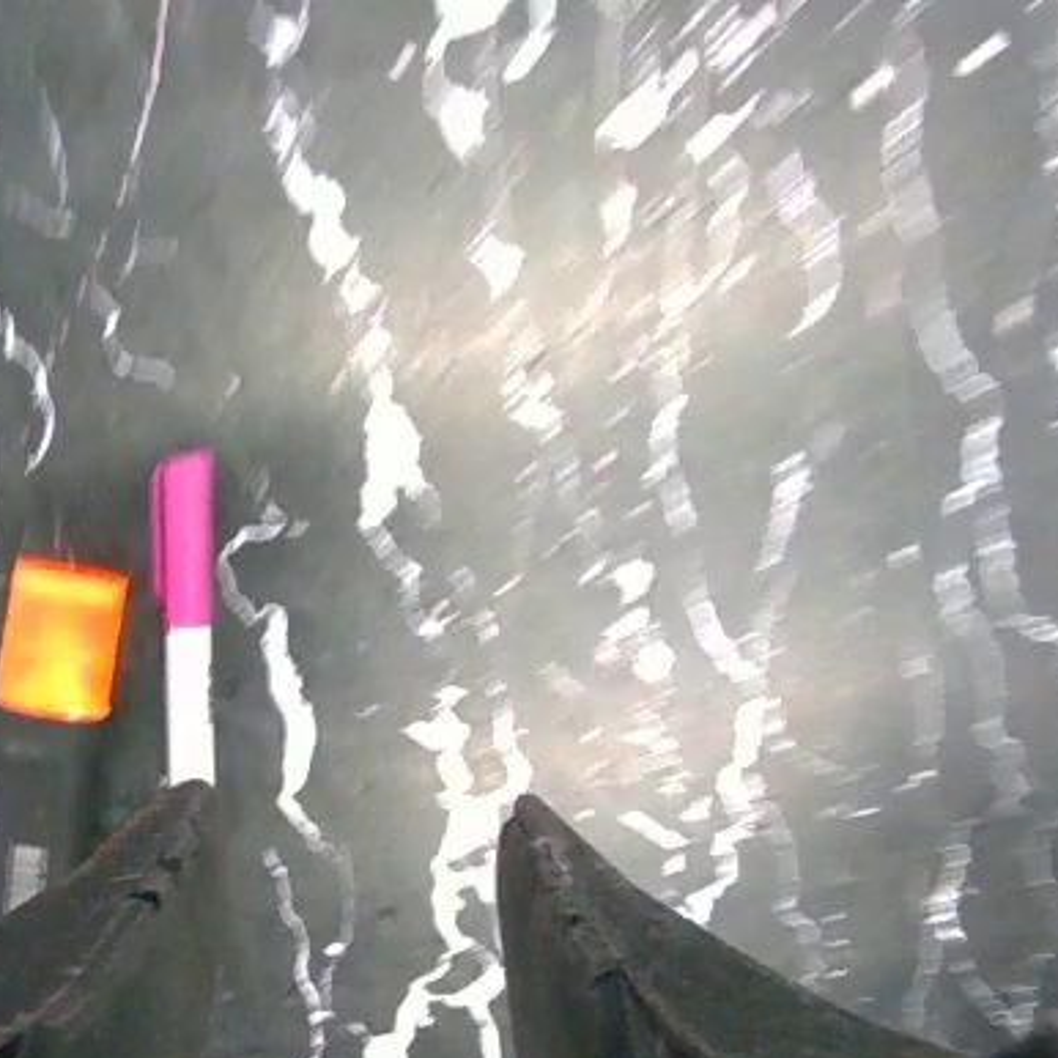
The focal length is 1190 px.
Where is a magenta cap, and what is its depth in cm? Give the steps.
Location: (182, 478)
Edges: (180, 456), (187, 626)
Size in the image = sqrt((187 - 180)^2 + (626 - 456)^2) = 170 px
Physical size ≈ 3.2 cm
Distance from the camera = focal length * physical size / size in the image = 1190 * 3.2 / 170 = 22.4 cm
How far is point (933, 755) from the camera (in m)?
0.25
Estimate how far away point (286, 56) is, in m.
0.20
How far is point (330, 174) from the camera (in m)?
0.21
